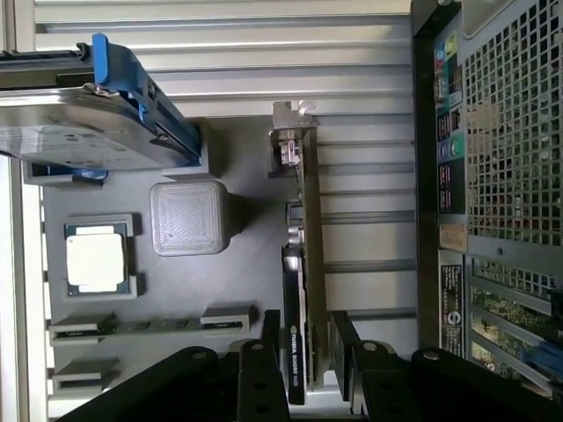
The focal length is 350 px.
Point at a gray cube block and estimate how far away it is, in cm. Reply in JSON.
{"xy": [188, 217], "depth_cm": 13.5}
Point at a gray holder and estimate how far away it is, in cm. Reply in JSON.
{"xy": [226, 312], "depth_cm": 25.8}
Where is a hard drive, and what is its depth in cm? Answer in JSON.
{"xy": [79, 132], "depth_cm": 16.1}
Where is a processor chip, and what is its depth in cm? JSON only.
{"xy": [95, 260], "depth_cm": 25.6}
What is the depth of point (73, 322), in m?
0.255
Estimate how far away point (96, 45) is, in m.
0.111
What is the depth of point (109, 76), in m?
0.112
